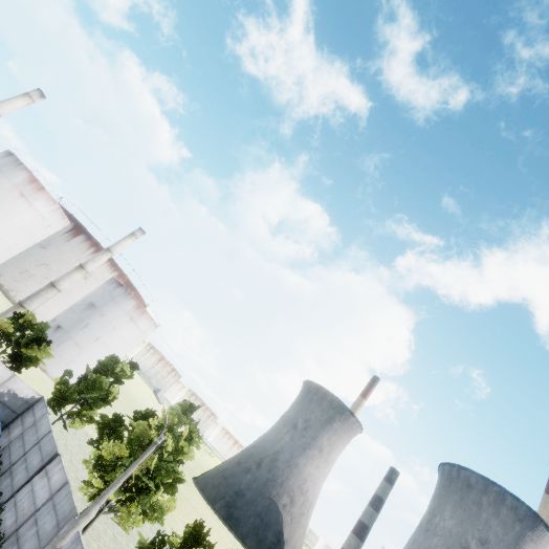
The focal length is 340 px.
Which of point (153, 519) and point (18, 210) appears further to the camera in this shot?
point (18, 210)

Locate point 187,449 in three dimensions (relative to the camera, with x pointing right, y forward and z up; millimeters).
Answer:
(-5562, 22270, -11317)

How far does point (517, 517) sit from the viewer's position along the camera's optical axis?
66638mm

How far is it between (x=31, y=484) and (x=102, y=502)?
8.22 meters

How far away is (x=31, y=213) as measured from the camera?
50829 mm

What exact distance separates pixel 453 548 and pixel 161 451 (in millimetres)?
75377

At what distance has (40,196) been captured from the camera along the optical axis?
50806 millimetres

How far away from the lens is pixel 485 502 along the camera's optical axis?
2728 inches

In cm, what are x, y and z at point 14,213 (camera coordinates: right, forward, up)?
(-3649, 4938, 871)

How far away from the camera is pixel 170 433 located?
22089 millimetres

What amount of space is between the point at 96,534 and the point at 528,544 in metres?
81.9

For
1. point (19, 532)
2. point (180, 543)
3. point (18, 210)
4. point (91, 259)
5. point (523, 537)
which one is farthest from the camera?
point (523, 537)

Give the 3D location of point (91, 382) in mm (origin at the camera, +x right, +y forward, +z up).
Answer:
(-15703, 30228, -9356)

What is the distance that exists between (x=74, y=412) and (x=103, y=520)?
9977 millimetres

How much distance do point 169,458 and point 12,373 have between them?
50.7 ft

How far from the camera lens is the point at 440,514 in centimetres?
7268

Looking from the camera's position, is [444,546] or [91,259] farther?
[444,546]

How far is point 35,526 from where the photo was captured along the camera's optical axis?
18.6m

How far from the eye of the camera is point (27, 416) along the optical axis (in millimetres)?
27569

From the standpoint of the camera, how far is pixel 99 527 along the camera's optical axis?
29.3 m

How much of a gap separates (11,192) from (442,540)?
99284mm

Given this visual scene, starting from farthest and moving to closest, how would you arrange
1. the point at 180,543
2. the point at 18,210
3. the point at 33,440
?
1. the point at 18,210
2. the point at 33,440
3. the point at 180,543

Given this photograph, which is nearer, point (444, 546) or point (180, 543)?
point (180, 543)
